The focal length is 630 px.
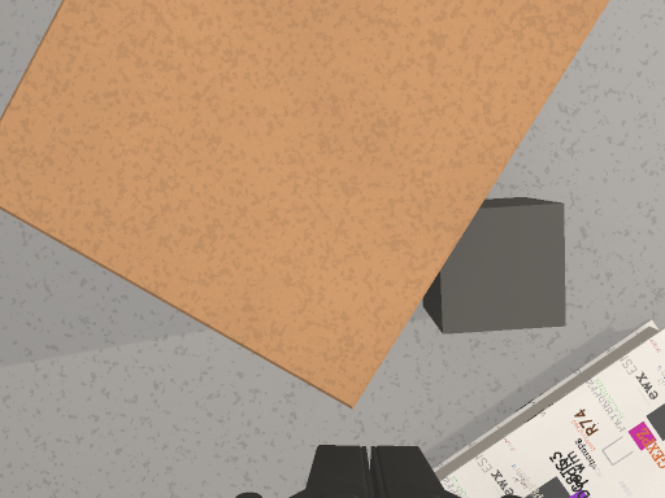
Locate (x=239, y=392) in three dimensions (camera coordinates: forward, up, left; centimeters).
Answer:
(23.1, -5.3, 3.4)

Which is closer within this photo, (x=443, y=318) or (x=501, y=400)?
(x=443, y=318)

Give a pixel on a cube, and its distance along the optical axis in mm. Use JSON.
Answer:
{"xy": [504, 270], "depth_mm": 188}

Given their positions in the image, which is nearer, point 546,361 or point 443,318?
point 443,318

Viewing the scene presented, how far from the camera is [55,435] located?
232 mm

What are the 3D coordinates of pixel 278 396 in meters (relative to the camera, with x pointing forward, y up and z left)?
(0.231, -0.054, 0.020)

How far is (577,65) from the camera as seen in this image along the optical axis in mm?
218

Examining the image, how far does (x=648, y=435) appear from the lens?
0.22 metres

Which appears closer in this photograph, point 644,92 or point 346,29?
point 346,29

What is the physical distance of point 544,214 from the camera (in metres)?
0.19

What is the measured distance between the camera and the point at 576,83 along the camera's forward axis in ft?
0.72

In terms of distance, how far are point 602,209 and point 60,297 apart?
0.20m

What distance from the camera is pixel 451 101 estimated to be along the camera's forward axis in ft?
0.40

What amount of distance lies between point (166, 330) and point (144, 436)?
0.136 feet

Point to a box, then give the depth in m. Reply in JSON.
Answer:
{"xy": [279, 154], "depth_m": 0.123}

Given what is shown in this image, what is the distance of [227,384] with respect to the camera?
230 mm

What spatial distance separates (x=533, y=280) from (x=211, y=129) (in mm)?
112

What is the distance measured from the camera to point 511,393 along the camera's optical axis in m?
0.23

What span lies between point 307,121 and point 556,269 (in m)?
0.10
